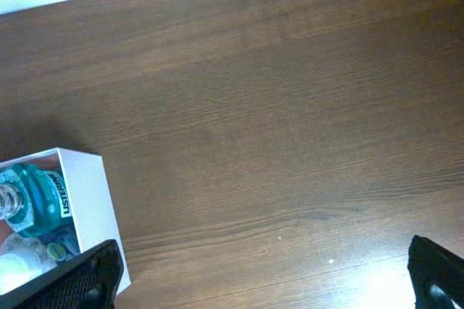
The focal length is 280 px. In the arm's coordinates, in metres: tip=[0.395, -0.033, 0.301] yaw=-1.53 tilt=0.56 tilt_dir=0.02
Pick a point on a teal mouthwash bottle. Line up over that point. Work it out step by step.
Teal mouthwash bottle: at (26, 198)
Where the gripper would land: (253, 206)
Error right in the image: about -0.230 m
Error up in the image: about 0.012 m
Image right, in the arm's axes = (cos(yaw), sin(yaw)) = (cos(-1.53), sin(-1.53)) = (0.041, -0.999)
Image up, in the arm's axes = (-sin(yaw), cos(yaw)) = (0.999, 0.041)
Move = error right * image right + error up * image up = -0.230 * (0.041, -0.999) + 0.012 * (0.999, 0.041) = (0.003, 0.230) m
Target = tip + move = (0.395, -0.033) + (0.003, 0.230) = (0.398, 0.197) m
Length of the move = sqrt(0.003^2 + 0.230^2) = 0.230 m
Already lined up (within 0.02 m)? 0.230 >= 0.02, so no
